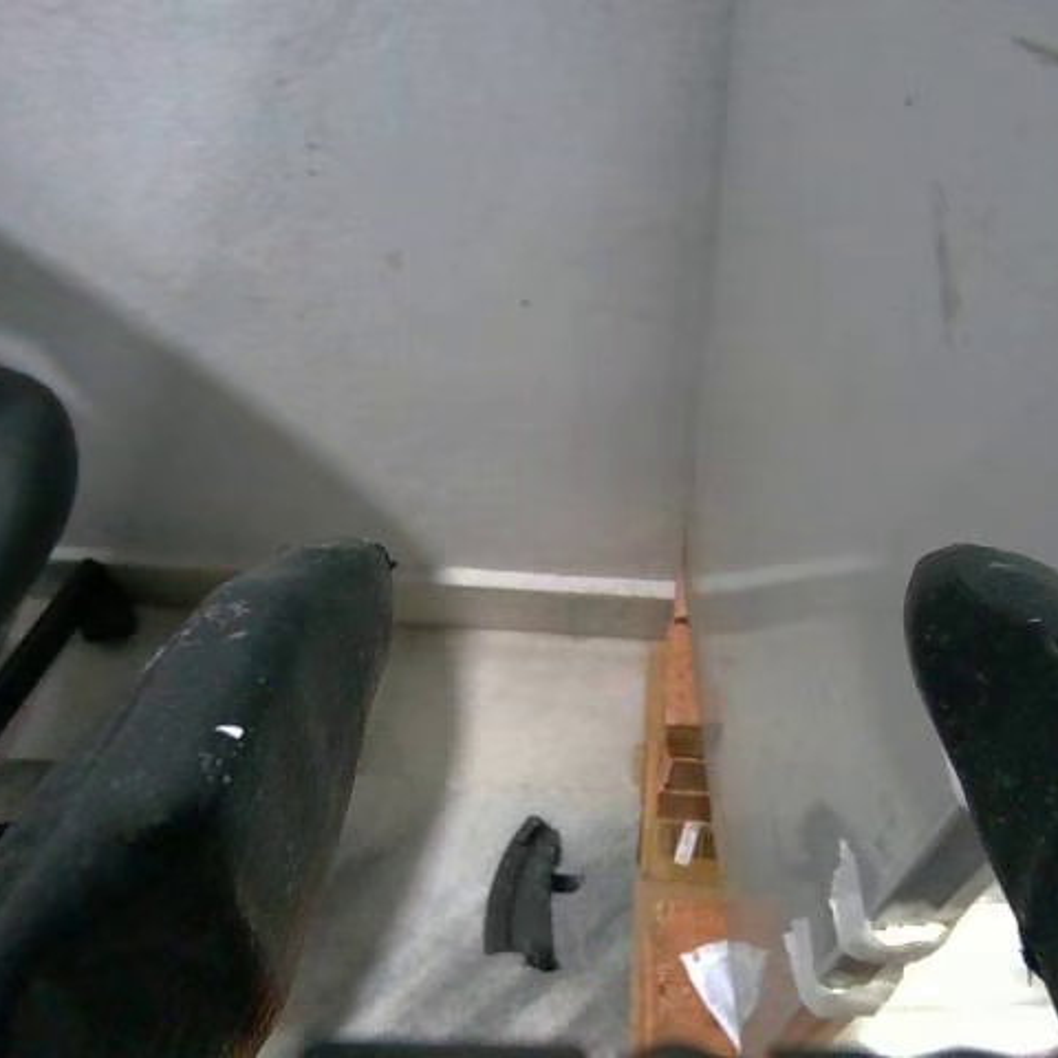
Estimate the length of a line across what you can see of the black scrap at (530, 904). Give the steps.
Actual size ≈ 10.9 cm
Edge pixels: (517, 952), (552, 825)
Size in pixels = √((552 - 517)² + (952 - 825)²) = 132 px
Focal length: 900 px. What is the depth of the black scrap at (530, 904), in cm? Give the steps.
Depth = focal length · actual size / size in pixels = 900 · 10.9 / 132 = 74.3 cm
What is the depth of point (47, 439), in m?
0.517
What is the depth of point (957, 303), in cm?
19.0
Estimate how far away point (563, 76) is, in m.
0.515
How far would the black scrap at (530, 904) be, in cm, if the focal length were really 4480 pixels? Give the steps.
Depth = focal length · actual size / size in pixels = 4480 · 10.9 / 132 = 369.9 cm
